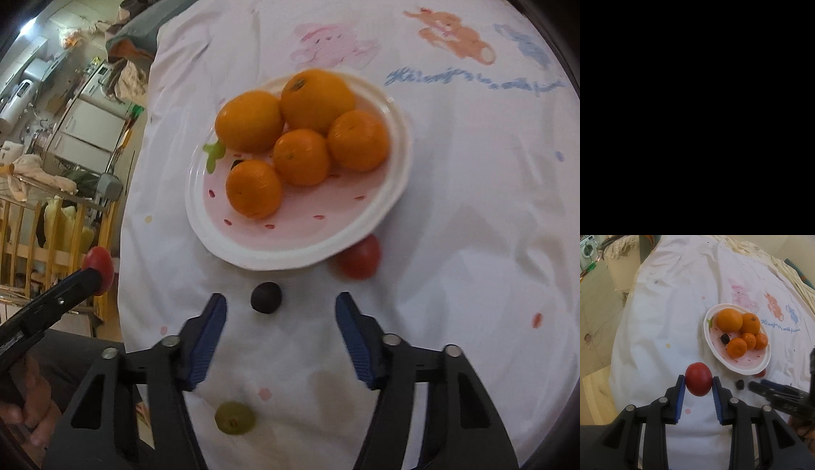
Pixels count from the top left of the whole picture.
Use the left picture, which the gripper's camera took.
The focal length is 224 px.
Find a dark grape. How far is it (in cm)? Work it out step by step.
Pixel: (267, 296)
Edge pixels: (250, 297), (282, 297)
Size in the image = 282 − 250 = 32 px
Physical size ≈ 2.3 cm
Distance = focal length × physical size ÷ size in the image = 224 × 2.3 ÷ 32 = 16.1 cm
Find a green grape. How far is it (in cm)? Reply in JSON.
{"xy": [235, 417], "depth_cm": 12.1}
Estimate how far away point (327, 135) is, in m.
0.141
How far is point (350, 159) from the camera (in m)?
0.135
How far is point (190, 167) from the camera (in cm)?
20.7
